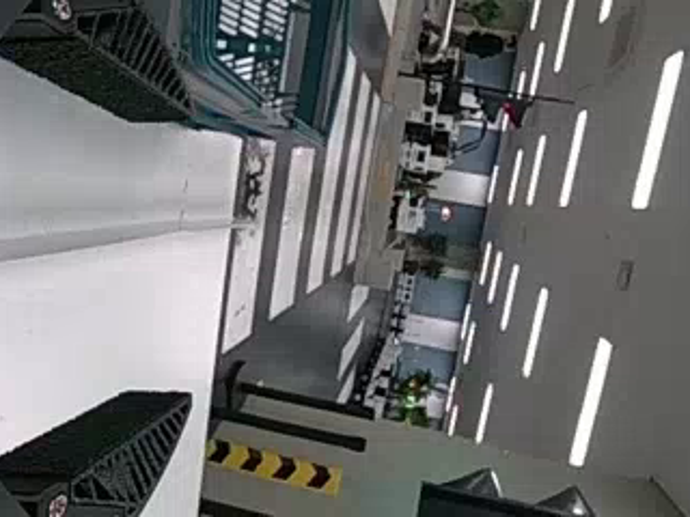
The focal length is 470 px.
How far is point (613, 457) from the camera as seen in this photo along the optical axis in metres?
3.438

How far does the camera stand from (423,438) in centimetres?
303.1

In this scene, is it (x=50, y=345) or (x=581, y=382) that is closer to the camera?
(x=50, y=345)

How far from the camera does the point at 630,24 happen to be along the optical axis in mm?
4707

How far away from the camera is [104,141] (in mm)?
416

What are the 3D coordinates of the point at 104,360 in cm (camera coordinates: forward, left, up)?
(47.1, 23.6, -10.1)

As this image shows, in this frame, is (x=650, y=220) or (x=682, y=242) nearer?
(x=682, y=242)

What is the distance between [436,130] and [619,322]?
264.14 inches

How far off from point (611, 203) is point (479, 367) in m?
6.423

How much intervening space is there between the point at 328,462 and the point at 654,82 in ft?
13.512

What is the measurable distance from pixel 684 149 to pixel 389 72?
3903 millimetres

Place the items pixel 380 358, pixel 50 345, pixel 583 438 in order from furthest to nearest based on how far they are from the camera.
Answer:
pixel 380 358
pixel 583 438
pixel 50 345

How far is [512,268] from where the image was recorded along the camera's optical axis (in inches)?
347.89

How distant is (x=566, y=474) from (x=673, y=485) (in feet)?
1.982

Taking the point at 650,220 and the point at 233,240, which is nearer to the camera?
the point at 233,240

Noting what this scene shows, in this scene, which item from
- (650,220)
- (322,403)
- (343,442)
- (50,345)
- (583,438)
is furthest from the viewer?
(583,438)

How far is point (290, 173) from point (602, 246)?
10.596 ft

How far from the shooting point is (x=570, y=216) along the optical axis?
5.801 metres

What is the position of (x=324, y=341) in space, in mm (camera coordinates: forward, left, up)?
(5546, 233, -980)

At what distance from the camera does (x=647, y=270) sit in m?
3.470

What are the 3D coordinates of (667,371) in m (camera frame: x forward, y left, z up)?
(2.934, -2.110, -0.743)

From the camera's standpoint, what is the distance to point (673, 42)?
3714 mm

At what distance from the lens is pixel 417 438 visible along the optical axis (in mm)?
3019
